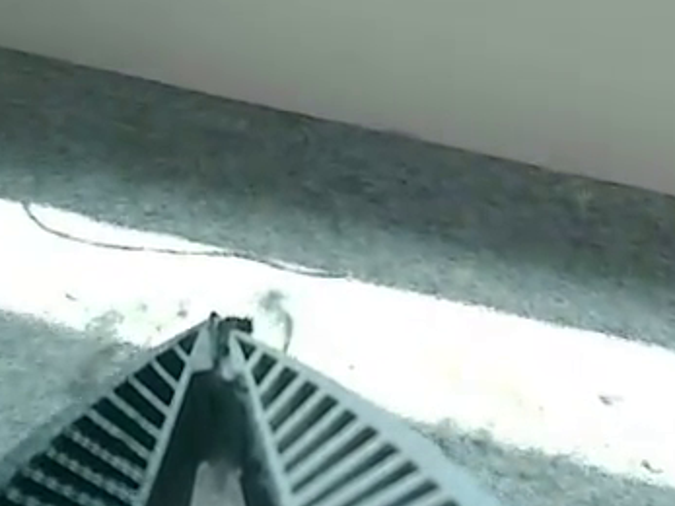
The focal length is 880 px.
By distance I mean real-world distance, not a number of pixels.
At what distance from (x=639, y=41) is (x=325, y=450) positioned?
0.389 m

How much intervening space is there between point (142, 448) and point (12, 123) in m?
0.333

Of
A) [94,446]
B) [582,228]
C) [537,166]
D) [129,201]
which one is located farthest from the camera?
[537,166]

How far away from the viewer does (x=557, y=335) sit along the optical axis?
1.183 ft

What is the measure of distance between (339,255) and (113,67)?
0.183 meters

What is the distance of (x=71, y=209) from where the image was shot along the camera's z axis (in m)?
0.355

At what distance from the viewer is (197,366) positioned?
122 mm

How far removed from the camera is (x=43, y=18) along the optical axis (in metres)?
0.450

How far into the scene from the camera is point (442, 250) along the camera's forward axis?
0.393m

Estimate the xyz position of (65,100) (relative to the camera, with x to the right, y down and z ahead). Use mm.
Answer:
(-135, -76, 424)

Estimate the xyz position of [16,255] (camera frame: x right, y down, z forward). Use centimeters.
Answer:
(-12.1, 0.1, 32.4)

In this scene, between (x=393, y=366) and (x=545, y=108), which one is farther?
(x=545, y=108)

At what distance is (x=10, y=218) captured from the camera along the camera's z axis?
0.341 m

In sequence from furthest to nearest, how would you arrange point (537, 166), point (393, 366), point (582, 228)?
point (537, 166)
point (582, 228)
point (393, 366)

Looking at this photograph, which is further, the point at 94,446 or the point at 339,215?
the point at 339,215

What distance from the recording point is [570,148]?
47.5 cm

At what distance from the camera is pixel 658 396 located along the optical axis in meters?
0.345

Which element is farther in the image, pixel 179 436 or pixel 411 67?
pixel 411 67

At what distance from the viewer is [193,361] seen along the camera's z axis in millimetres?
122

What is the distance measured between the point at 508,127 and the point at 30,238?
0.257 metres

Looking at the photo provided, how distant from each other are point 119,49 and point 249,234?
156 mm

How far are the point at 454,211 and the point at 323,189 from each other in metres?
0.063

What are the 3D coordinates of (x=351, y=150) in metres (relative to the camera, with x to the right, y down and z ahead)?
(0.007, -0.052, 0.447)
